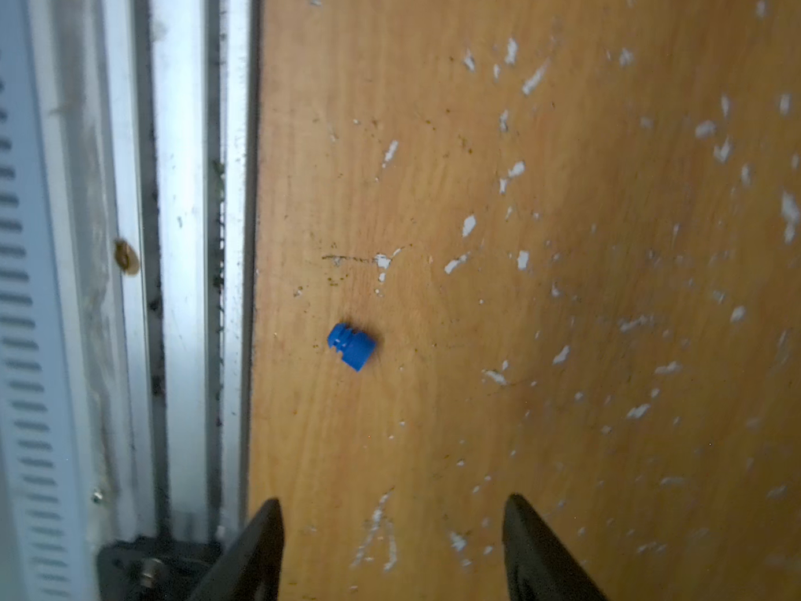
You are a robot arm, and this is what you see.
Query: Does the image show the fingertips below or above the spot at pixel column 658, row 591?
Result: The fingertips appear above the spot at pixel column 658, row 591 in the image.
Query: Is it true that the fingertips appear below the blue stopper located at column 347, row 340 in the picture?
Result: Yes.
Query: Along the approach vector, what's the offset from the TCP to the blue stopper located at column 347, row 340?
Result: The axial distance from the jaws to the blue stopper located at column 347, row 340 is 9.7 centimeters.
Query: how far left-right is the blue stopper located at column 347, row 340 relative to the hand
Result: The off-center distance of the blue stopper located at column 347, row 340 from the gripper centerline is 1.9 centimeters to the left.
